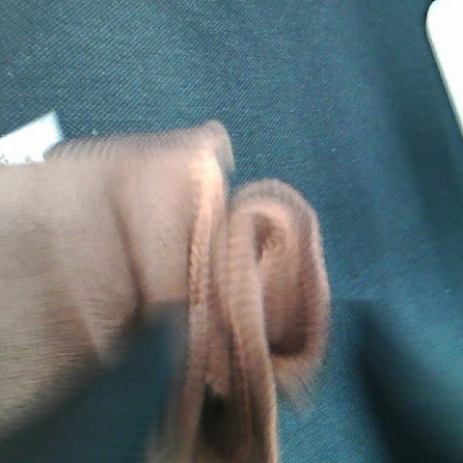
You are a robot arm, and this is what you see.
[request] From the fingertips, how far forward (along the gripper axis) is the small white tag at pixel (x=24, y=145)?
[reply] 9.4 centimeters forward.
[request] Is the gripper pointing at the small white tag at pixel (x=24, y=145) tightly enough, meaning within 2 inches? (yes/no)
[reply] No
